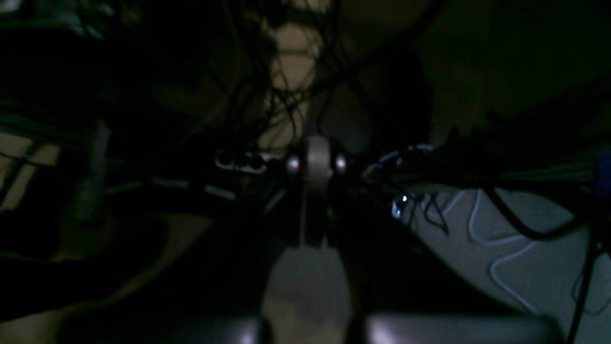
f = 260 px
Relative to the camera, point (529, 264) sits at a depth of 40 centimeters.
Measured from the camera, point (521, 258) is 40 centimeters away.
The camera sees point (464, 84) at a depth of 39 centimeters.
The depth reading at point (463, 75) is 39 centimeters.
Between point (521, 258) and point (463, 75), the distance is 30 centimeters.
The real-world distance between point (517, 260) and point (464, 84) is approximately 29 centimeters.
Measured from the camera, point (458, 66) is 39 centimeters away.
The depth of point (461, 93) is 39 centimeters.
